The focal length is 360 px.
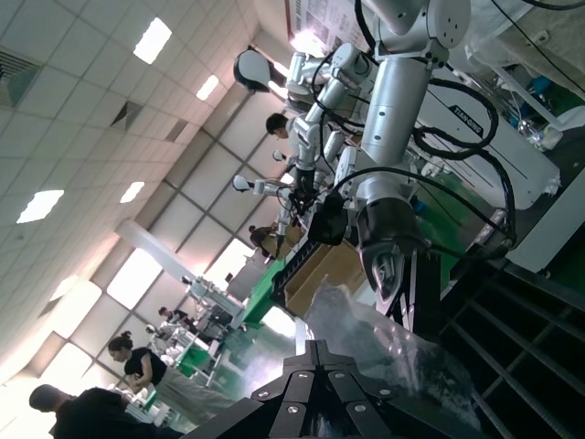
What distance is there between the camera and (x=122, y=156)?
5484mm

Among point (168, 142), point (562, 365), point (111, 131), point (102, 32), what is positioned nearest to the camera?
point (562, 365)

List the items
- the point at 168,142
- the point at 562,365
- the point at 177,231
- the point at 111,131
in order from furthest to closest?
the point at 177,231
the point at 168,142
the point at 111,131
the point at 562,365

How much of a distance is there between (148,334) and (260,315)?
5107 millimetres

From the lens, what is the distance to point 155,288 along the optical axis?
7.088m

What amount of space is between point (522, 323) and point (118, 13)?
14.407 feet

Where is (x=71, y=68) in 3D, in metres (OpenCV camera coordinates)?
(-2.216, -1.514, 3.586)

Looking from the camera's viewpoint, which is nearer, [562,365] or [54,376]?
[562,365]

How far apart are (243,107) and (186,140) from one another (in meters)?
1.296

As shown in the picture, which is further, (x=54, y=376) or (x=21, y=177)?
(x=54, y=376)

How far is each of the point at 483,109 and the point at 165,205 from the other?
669.6 cm

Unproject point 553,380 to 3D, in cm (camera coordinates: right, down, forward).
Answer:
(25.5, 15.8, 34.4)

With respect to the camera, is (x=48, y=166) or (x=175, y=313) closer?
(x=48, y=166)

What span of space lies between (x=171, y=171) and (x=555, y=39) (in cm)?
681.4

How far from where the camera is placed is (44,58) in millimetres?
3227

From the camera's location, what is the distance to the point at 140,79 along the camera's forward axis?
15.234ft

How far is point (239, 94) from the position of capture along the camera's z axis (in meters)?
6.986

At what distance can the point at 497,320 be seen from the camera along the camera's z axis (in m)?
0.438

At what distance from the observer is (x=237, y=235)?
7.193 meters

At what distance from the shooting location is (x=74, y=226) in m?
5.546

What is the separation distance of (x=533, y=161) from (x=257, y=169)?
5911mm

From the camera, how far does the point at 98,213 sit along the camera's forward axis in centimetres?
594.5

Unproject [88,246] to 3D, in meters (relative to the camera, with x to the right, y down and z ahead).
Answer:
(-3.637, 0.511, 6.389)
